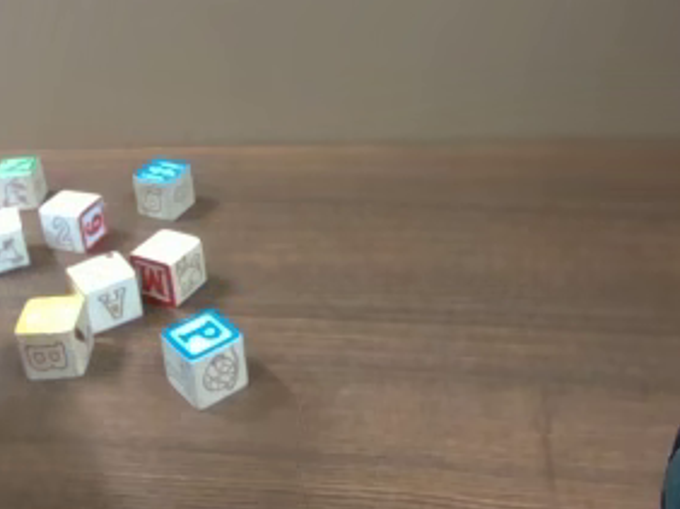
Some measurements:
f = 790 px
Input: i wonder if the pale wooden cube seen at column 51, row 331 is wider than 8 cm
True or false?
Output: False.
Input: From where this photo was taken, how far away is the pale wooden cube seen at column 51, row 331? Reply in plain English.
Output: From the viewpoint of this photo, the pale wooden cube seen at column 51, row 331 is 38 cm away.
